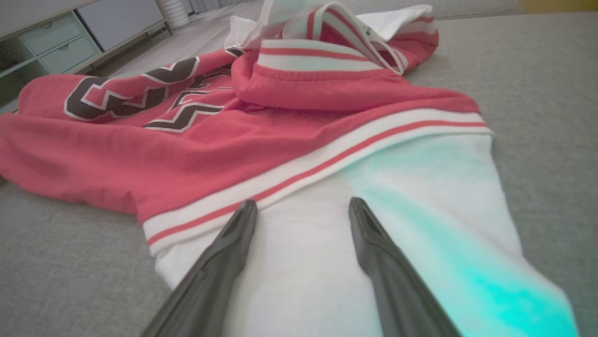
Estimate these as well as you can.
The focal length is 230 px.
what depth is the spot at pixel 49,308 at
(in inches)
4.0
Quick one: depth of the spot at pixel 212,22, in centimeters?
254.4
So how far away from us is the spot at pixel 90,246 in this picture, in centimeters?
11.7
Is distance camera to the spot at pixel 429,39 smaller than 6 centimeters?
no
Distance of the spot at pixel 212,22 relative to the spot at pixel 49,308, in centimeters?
322.0
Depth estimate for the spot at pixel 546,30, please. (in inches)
7.3
